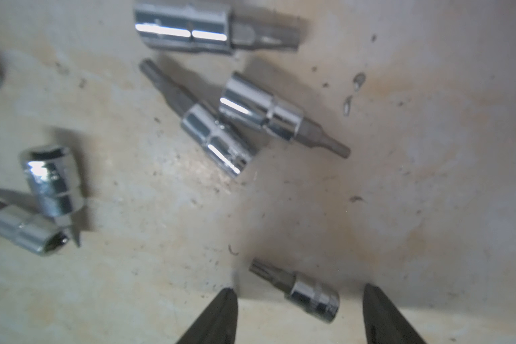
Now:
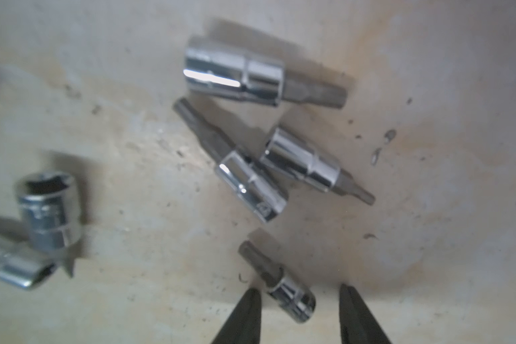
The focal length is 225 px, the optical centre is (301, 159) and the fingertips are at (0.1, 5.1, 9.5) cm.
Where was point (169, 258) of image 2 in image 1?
[163, 229]
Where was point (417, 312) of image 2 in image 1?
[427, 291]
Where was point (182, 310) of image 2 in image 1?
[182, 285]
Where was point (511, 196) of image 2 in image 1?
out of view
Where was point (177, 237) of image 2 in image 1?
[167, 207]
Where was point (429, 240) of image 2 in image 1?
[426, 202]
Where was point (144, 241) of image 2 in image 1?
[138, 213]
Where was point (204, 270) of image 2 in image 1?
[196, 242]
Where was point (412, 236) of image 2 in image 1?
[405, 198]
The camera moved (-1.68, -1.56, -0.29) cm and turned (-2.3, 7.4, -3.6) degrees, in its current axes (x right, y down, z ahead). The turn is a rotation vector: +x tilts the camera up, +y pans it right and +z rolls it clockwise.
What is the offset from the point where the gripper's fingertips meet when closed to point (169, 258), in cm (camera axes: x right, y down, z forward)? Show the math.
Match in image 1: (163, 229)
Lens distortion: small
Corrected for the turn = (163, 229) rotated by (2.3, -7.4, 3.6) degrees = (117, 215)
Shift in x = 117 − 169 = -52 px
Pixels from centre = 117 − 301 = -184 px
Depth = (focal length × move right − pixels from centre × move ahead) ÷ shift = (225 × (-1.68) − (-184) × (-0.29)) ÷ (-52) = (-378 − 53.36) ÷ (-52) = -431.36 ÷ (-52) = 8.3 cm
Right of the camera ≈ -4.9 cm
Down from the camera ≈ 3.4 cm
From the fingertips = (right, down, depth) − fingertips = (-4.9, 3.4, 8.3) − (0.1, 5.1, 9.5) = (-5.0, -1.7, -1.2) cm
If I closed now, would that point be between the fingertips? no
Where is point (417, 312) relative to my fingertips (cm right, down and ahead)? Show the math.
Match in image 1: (427, 291)
Lens distortion: small
Corrected for the turn = (427, 291) rotated by (2.3, -7.4, 3.6) degrees = (382, 278)
Shift in x = 382 − 417 = -35 px
Pixels from centre = 382 − 301 = 81 px
Depth = (focal length × move right − pixels from centre × move ahead) ÷ shift = (225 × (-1.68) − 81 × (-0.29)) ÷ (-35) = (-378 − (-23.49)) ÷ (-35) = -354.51 ÷ (-35) = 10.1 cm
Right of the camera ≈ 5.2 cm
Down from the camera ≈ 6.4 cm
From the fingertips = (right, down, depth) − fingertips = (5.2, 6.4, 10.1) − (0.1, 5.1, 9.5) = (5.1, 1.3, 0.6) cm
If I closed now, would that point be between the fingertips? no
